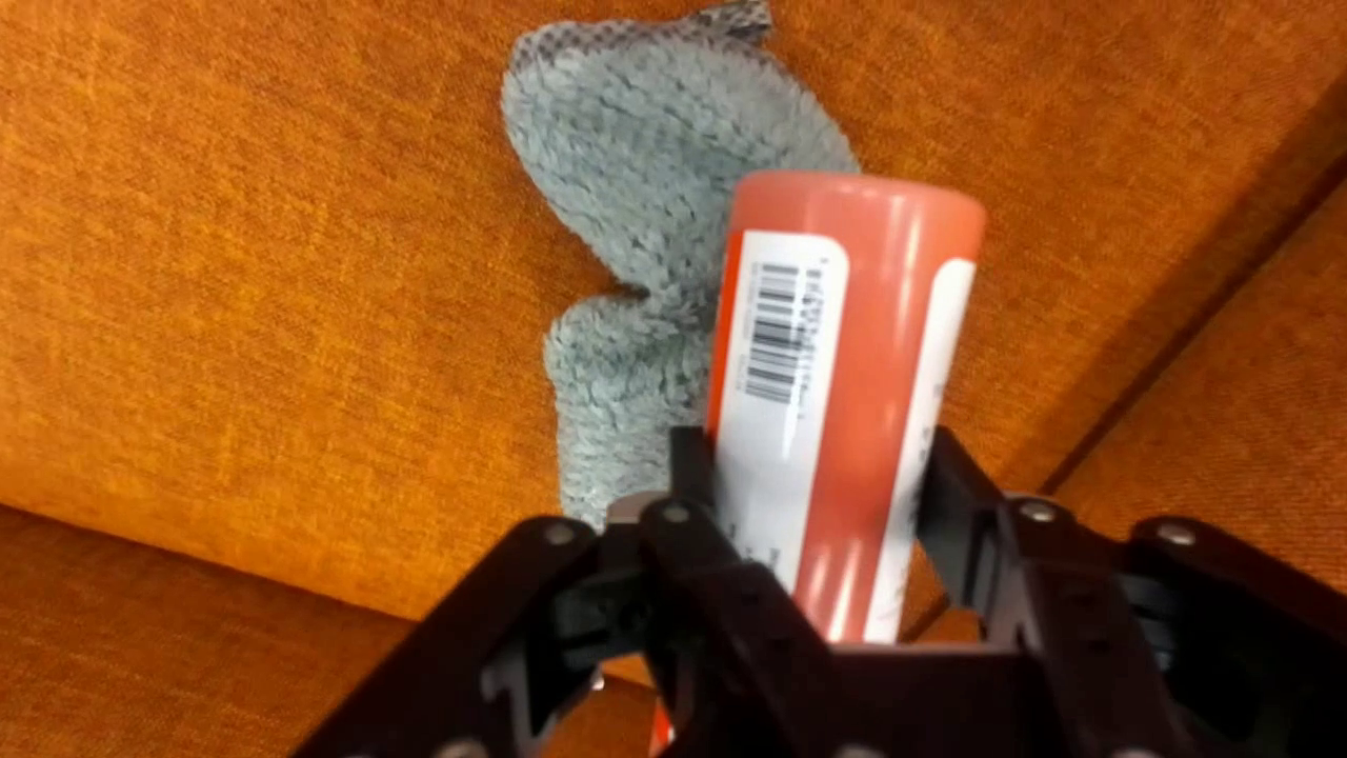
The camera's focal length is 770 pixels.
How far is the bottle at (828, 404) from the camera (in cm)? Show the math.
Physical span ≈ 4.3 cm
Opposite edges: (711, 386), (937, 422)
Span in the image = √((937 - 711)² + (422 - 386)²) = 229 px
Distance = focal length × physical span / span in the image = 770 × 4.3 / 229 = 14.5 cm
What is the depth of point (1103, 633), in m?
0.090
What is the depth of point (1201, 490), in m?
0.267
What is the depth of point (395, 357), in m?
0.283
